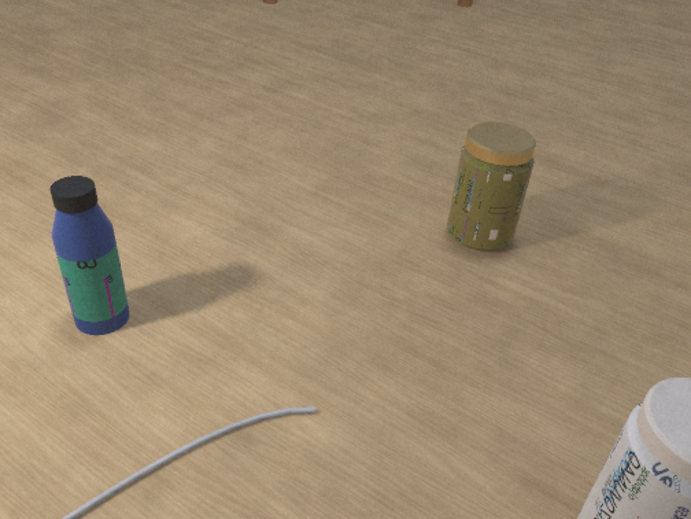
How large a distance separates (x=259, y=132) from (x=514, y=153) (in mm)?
357

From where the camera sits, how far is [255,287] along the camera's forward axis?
0.592 meters

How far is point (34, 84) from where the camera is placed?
0.902 metres

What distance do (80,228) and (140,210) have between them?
204 millimetres

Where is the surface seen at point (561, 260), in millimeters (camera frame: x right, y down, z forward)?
(214, 1, 654)

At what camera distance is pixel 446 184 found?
0.758 metres

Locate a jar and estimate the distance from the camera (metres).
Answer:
[671, 493], 0.312 metres

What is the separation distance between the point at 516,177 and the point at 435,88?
0.412m

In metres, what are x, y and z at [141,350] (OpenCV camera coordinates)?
(-0.161, 0.072, 0.522)

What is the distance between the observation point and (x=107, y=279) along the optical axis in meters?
0.508

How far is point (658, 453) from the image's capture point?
31.4cm

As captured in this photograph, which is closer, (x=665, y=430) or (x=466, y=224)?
(x=665, y=430)

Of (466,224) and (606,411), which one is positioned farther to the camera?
(466,224)

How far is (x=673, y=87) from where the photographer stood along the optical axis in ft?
3.413

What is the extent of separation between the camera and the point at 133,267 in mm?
605

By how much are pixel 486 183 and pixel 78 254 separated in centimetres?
35.3

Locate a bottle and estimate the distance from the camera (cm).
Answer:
(88, 257), 48.7 cm

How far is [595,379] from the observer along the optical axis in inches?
20.75
